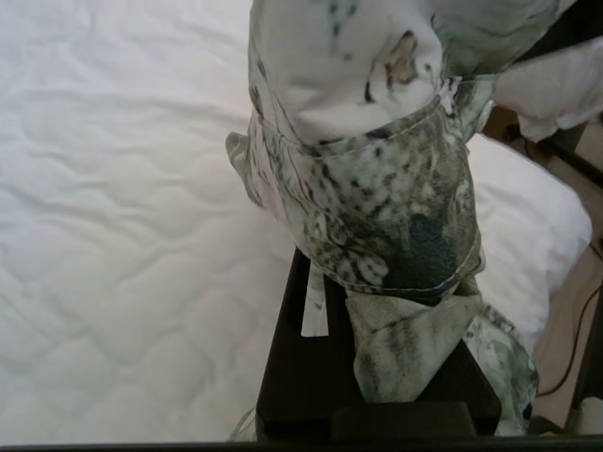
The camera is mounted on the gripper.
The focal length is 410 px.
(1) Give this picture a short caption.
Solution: Patterned fabric over a white quilted bed
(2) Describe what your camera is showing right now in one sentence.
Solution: A bunched-up piece of white, grey and green patterned fabric is at the black gripper, above a white quilted surface, with a cable on the floor at the right.
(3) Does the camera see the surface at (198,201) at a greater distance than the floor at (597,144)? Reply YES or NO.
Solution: NO
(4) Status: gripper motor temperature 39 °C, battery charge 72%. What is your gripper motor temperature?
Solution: 39 °C
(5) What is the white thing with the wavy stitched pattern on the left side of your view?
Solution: It is a white quilted bed covering, such as a mattress pad.
